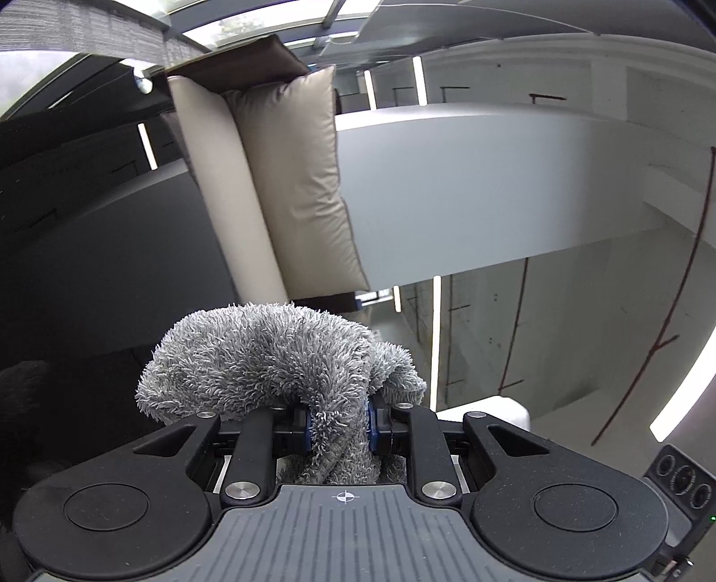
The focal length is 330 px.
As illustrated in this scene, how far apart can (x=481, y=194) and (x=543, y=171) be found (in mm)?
508

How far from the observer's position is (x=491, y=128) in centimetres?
150.3

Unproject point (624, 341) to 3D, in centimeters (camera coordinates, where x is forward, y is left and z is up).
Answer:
(307.2, -356.2, -30.8)

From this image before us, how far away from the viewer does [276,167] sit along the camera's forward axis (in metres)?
1.132

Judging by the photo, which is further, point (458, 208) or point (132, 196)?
point (458, 208)

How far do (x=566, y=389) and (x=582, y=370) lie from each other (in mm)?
591

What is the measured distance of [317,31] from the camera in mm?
2687

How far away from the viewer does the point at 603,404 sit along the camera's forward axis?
3438 mm

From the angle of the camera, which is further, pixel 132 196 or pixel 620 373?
pixel 620 373

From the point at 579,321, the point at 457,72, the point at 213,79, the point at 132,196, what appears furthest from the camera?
the point at 457,72

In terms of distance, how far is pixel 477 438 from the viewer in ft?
0.279

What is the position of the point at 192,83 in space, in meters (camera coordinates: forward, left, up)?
(0.566, 0.344, 0.536)

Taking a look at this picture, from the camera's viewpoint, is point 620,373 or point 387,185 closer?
point 387,185

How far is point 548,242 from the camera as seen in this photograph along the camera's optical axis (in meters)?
2.008

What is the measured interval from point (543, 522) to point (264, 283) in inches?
38.67

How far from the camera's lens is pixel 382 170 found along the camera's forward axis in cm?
158.2

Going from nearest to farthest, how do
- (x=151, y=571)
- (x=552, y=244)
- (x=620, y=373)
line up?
(x=151, y=571) < (x=552, y=244) < (x=620, y=373)

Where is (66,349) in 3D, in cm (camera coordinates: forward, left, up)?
(197.2, 221.4, -26.4)

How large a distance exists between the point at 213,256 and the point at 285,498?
73.67 inches

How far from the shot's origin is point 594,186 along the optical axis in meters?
1.797

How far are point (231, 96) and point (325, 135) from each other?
0.399 meters

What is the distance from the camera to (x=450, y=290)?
745.6cm

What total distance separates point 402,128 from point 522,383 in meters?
5.662
